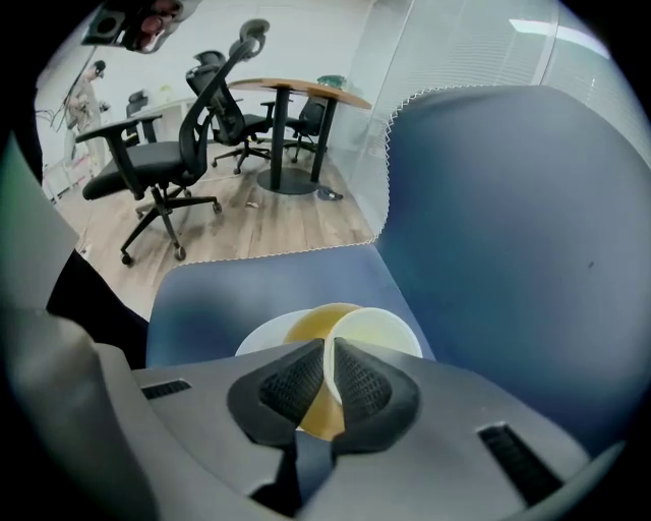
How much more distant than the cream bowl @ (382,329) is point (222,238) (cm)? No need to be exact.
65 cm
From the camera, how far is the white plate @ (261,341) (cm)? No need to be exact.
15 cm
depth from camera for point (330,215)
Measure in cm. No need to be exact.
115 cm
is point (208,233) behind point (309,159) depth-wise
no
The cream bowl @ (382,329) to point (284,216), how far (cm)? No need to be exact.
103 cm
